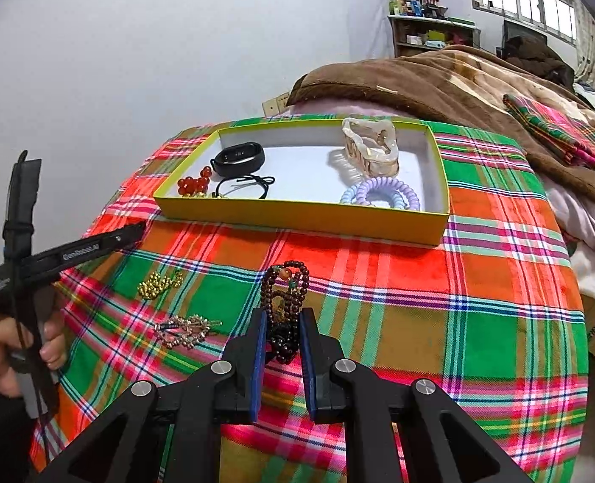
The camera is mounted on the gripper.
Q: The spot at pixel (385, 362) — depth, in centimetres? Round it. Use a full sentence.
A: The depth of the spot at pixel (385, 362) is 14 centimetres.
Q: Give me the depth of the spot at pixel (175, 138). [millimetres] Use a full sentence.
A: In camera coordinates, the spot at pixel (175, 138) has a depth of 434 millimetres.
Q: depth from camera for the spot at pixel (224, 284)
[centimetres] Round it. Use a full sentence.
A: The depth of the spot at pixel (224, 284) is 19 centimetres.
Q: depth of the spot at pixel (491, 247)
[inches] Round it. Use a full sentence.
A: From where the picture was taken, the spot at pixel (491, 247) is about 7 inches away.
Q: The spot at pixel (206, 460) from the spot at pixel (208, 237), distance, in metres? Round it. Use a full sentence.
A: Going straight from the spot at pixel (206, 460) to the spot at pixel (208, 237) covers 0.21 metres.
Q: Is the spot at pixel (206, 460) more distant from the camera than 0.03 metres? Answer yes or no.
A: yes
